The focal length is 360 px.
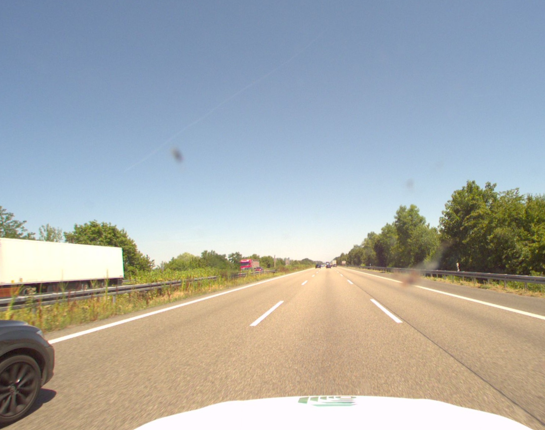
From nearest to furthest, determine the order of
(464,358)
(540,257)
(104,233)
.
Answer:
(464,358), (540,257), (104,233)

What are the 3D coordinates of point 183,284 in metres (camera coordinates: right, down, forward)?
(-4.57, 3.62, 19.29)

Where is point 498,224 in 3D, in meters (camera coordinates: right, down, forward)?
(15.58, 0.59, 22.97)

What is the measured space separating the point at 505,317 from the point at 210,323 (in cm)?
774

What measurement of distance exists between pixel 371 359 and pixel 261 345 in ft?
7.35

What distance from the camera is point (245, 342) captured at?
273 inches

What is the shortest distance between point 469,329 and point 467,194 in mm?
30257

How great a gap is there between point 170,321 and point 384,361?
683cm

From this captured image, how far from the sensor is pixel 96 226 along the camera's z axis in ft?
187

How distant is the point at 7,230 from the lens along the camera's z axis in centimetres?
4144

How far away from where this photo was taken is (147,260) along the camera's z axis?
2542 inches

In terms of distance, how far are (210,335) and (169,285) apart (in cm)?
1100

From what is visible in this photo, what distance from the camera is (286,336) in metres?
7.37

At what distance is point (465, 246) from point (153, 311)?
30.9 metres

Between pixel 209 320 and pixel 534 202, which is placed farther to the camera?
pixel 534 202

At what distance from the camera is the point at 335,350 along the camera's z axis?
585 cm

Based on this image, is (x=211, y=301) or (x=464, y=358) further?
(x=211, y=301)

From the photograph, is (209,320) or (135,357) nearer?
(135,357)

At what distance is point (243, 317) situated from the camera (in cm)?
1039

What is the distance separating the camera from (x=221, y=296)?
1818 centimetres

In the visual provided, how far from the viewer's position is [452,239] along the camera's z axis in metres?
34.2

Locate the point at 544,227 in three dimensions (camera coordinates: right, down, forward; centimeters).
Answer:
(1804, 73, 2168)

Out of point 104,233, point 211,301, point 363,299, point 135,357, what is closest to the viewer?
point 135,357
